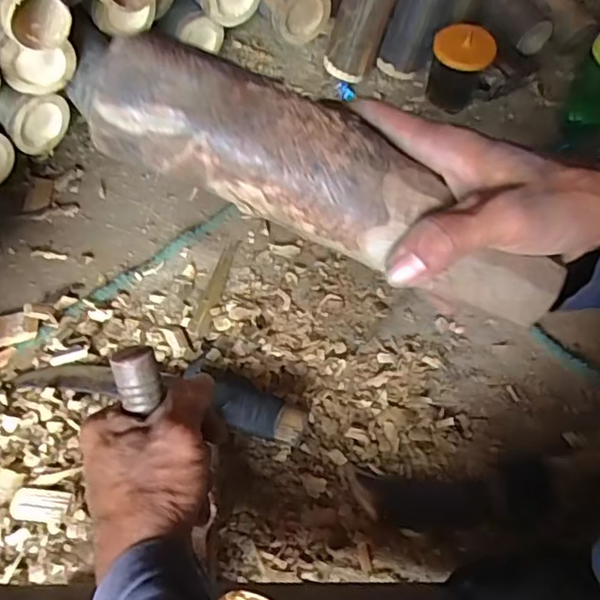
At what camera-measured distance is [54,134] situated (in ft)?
2.222

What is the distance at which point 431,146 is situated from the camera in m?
0.310

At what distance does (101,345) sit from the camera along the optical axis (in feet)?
2.056

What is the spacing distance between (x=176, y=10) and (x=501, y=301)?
65.1cm

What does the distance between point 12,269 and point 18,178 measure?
0.135 metres

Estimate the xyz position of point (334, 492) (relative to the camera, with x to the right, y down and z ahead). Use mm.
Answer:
(32, 179, 556)

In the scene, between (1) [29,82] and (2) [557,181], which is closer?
(2) [557,181]

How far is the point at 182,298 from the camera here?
0.659m

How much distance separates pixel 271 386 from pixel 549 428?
0.927ft

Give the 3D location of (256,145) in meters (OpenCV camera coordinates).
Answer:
(-0.021, -0.073, 0.283)

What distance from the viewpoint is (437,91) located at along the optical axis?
805 mm

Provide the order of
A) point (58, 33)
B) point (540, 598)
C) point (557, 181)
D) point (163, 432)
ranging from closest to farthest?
point (557, 181) → point (163, 432) → point (540, 598) → point (58, 33)

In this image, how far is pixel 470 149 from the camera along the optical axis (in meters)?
0.301

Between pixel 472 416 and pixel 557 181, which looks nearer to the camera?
pixel 557 181

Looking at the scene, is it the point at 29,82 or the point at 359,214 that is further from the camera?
the point at 29,82

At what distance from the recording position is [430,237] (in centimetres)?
28.8

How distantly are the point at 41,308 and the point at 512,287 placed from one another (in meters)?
0.504

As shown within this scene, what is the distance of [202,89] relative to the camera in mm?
274

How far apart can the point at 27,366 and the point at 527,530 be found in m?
0.507

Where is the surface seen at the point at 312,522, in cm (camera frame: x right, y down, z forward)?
(1.1, 20.3, 54.2)

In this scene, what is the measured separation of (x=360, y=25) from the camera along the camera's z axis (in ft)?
2.478

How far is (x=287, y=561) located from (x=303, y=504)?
1.99 inches

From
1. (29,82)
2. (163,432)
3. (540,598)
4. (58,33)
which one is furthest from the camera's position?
(29,82)
